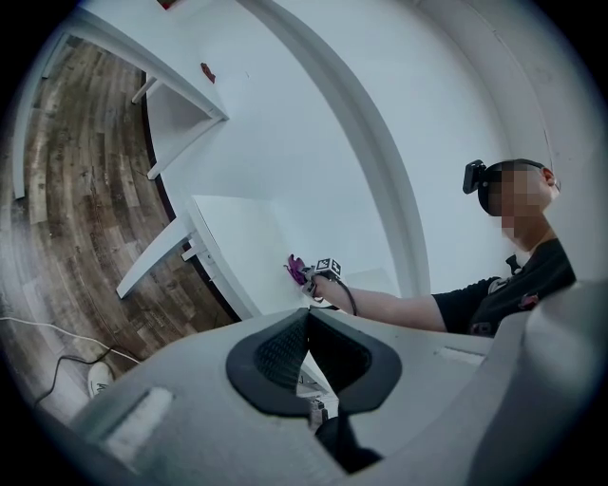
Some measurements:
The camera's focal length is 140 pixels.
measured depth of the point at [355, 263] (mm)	868
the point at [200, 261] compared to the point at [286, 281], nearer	point at [286, 281]
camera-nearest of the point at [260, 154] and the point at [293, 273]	point at [293, 273]
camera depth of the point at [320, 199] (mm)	783
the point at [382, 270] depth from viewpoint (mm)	553
